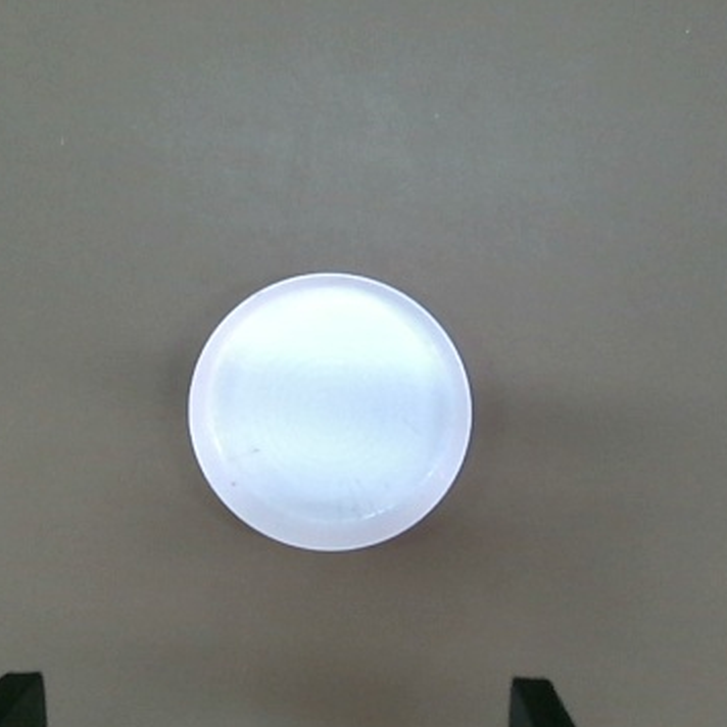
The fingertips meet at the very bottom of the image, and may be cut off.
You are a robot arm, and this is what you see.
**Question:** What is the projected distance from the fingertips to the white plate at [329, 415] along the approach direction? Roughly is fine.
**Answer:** roughly 0.38 m

